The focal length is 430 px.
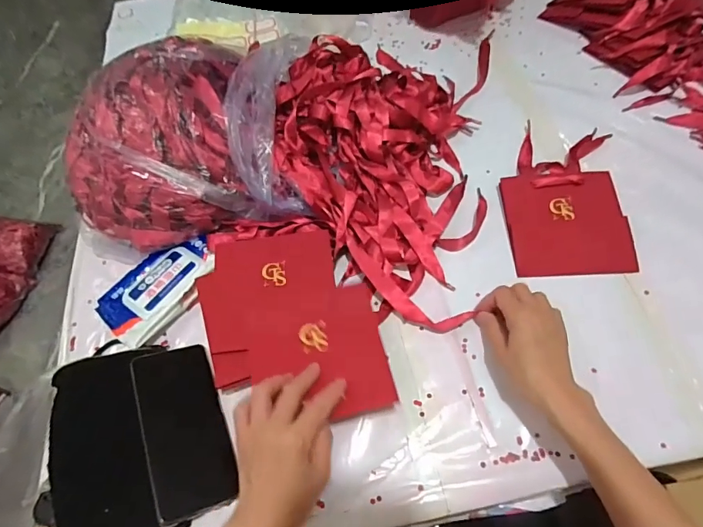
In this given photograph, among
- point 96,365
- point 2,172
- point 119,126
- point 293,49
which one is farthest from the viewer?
point 2,172

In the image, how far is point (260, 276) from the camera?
1.643ft

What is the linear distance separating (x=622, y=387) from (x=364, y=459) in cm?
27.7

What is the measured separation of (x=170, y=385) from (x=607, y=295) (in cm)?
50.6

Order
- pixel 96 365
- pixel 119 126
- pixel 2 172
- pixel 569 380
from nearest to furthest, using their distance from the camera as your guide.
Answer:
pixel 569 380 < pixel 96 365 < pixel 119 126 < pixel 2 172

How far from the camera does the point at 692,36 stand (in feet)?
2.123

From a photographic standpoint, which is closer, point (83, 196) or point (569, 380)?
point (569, 380)

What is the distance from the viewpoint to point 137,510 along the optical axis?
1.341ft

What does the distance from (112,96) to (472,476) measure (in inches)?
22.69

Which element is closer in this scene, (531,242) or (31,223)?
(531,242)

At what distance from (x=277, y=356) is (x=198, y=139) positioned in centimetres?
26.8

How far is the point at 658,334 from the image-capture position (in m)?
0.466

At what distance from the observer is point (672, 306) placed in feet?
1.571

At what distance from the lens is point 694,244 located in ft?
1.666

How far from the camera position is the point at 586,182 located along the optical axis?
551 mm

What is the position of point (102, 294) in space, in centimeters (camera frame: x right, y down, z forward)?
(-30.8, 3.9, 53.2)

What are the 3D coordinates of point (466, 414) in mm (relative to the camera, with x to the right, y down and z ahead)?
(119, 156, 445)

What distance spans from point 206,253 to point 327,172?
0.186 m

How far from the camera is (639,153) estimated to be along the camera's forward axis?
1.917 feet

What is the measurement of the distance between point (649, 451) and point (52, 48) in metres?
2.714

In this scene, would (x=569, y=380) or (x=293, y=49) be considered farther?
(x=293, y=49)

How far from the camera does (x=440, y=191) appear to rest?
1.891ft

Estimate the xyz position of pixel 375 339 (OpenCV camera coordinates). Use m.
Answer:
(0.026, 0.081, 0.459)
